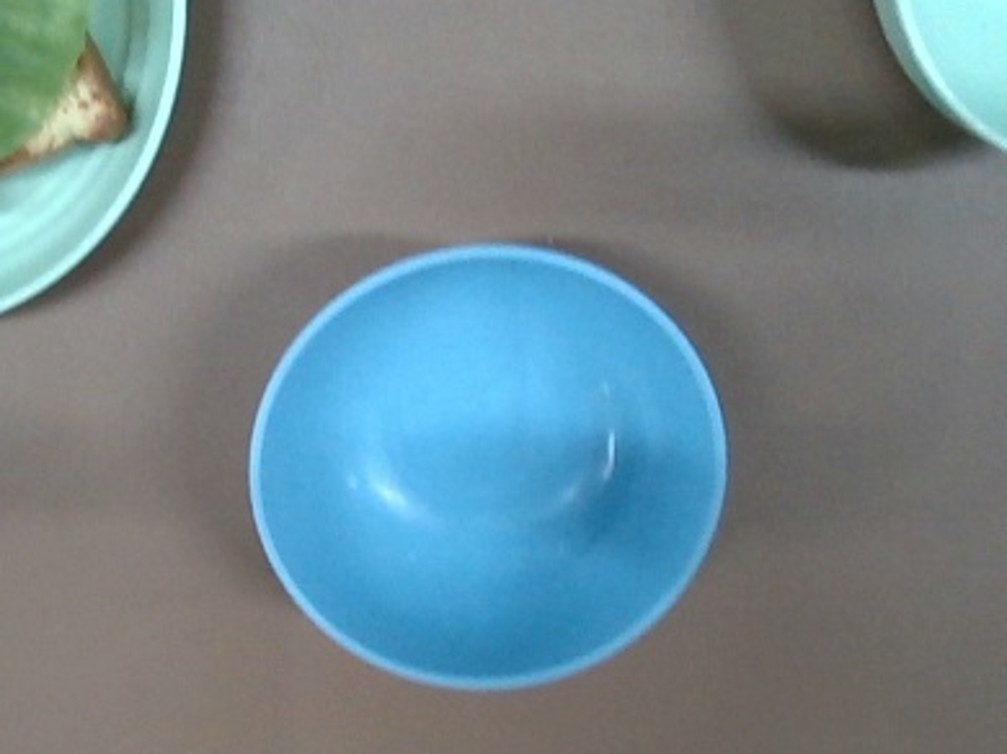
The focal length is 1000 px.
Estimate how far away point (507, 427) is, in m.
0.329
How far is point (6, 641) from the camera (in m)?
0.366
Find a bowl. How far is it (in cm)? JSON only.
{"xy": [486, 468], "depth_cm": 33.3}
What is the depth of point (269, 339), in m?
0.328
